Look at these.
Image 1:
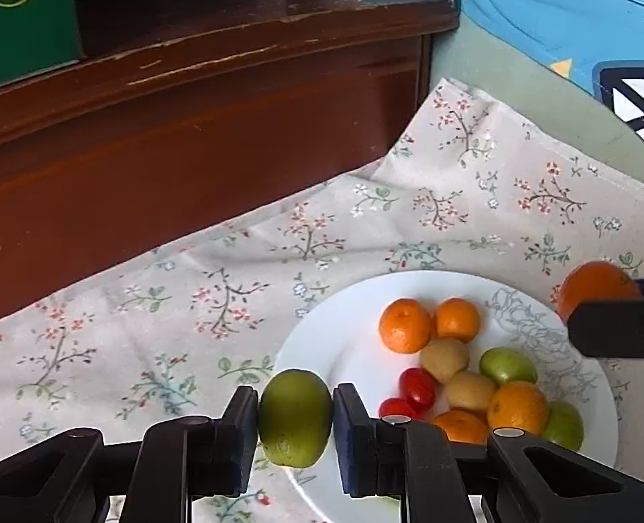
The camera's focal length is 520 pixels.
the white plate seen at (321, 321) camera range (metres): 0.32
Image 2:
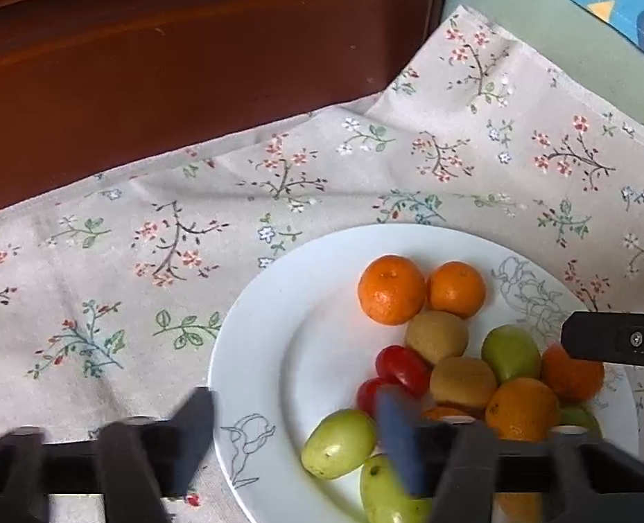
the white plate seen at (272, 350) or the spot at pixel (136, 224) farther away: spot at pixel (136, 224)
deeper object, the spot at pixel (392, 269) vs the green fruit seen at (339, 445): spot at pixel (392, 269)
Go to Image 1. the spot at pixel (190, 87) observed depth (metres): 0.31
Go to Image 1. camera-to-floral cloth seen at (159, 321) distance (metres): 0.32
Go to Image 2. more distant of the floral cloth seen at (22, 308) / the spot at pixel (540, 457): floral cloth seen at (22, 308)
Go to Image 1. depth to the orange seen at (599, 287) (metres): 0.16
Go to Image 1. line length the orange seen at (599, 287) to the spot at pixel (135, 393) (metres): 0.25
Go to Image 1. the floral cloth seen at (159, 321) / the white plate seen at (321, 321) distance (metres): 0.11
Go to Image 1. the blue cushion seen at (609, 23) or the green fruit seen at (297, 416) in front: green fruit
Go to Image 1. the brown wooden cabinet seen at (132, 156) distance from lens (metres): 0.31
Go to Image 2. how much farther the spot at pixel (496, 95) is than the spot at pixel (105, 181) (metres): 0.06
